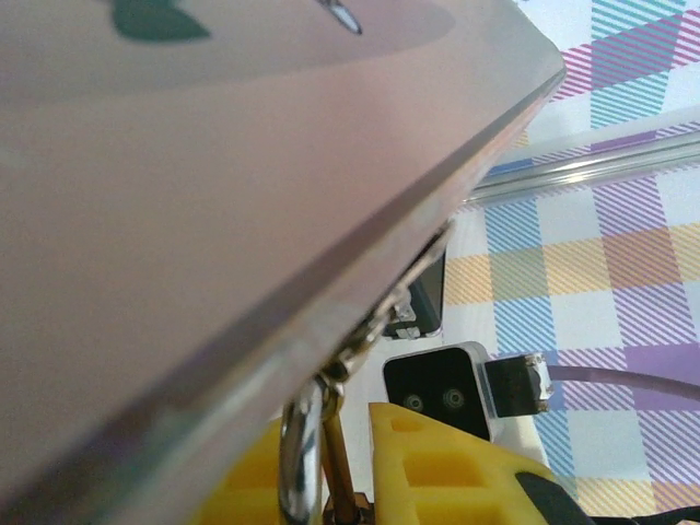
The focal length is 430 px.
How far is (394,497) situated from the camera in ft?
0.197

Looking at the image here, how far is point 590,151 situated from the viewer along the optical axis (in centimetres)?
69.7

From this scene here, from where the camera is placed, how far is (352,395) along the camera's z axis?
0.383 metres

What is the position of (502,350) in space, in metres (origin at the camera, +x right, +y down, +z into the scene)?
(0.258, 0.141, 0.696)

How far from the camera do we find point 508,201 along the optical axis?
775mm

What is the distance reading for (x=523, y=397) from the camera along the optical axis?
0.560 ft

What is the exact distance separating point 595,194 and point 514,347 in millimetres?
290

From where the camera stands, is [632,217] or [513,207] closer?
[632,217]

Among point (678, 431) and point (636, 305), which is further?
point (636, 305)

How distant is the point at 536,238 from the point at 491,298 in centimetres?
12.7

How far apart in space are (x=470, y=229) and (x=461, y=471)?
29.90 inches

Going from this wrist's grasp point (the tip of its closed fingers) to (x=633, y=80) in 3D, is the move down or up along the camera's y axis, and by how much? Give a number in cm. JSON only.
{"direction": "up", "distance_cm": 27.6}

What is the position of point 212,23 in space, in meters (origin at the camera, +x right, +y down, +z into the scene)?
(-0.025, -0.046, 0.082)

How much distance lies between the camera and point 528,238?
0.737 metres

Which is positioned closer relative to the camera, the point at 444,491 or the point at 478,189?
the point at 444,491

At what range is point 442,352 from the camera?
180mm

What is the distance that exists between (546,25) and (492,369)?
0.471m

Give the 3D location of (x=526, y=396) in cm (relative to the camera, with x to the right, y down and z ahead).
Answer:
(7.3, 5.3, 17.0)

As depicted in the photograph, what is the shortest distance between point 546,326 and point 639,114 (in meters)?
0.340

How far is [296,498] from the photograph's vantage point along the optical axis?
58mm

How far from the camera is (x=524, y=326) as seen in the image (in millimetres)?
692

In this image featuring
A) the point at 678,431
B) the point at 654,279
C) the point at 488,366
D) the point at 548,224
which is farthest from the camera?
the point at 548,224

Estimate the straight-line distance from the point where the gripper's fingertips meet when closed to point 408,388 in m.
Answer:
0.098

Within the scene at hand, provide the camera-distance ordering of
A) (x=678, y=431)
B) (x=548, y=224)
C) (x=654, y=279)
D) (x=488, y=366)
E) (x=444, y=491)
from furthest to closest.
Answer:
(x=548, y=224)
(x=654, y=279)
(x=678, y=431)
(x=488, y=366)
(x=444, y=491)

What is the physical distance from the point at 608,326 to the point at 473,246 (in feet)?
0.818

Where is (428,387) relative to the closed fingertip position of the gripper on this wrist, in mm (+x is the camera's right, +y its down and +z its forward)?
(35, 17, 88)

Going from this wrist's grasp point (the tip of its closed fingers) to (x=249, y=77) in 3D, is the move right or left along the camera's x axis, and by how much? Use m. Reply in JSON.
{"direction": "left", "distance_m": 0.019}
